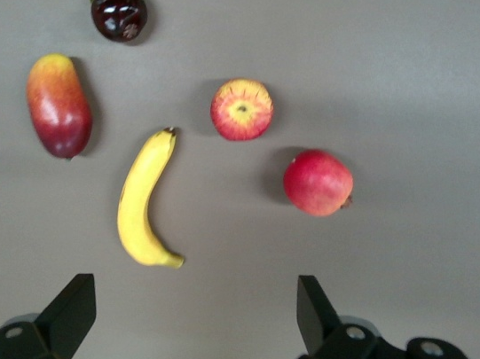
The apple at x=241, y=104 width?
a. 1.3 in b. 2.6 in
b
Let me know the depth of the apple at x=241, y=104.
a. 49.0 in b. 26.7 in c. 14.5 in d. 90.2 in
c
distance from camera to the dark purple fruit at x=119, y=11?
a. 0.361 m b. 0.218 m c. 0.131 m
a
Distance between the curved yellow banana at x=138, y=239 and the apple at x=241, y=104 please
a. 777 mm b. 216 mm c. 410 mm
b
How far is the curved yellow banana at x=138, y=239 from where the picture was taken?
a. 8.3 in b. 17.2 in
b
